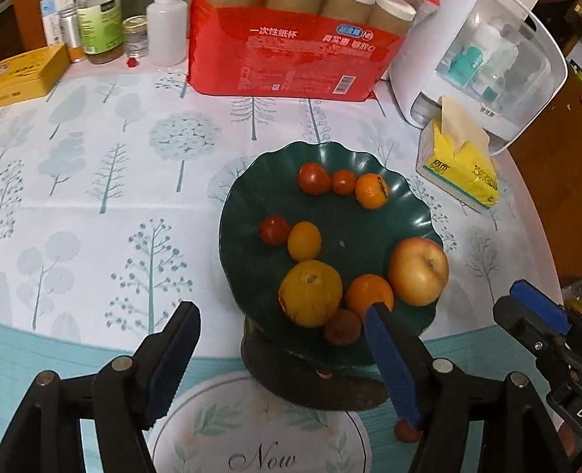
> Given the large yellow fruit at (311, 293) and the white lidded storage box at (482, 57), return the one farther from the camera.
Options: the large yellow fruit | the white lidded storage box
the white lidded storage box
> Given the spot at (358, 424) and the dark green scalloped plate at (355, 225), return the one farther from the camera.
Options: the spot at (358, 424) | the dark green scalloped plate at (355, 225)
the dark green scalloped plate at (355, 225)
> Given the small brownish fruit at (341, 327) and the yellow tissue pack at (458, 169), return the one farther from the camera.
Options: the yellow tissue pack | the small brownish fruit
the yellow tissue pack
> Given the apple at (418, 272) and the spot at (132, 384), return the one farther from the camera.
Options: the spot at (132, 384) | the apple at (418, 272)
the apple at (418, 272)
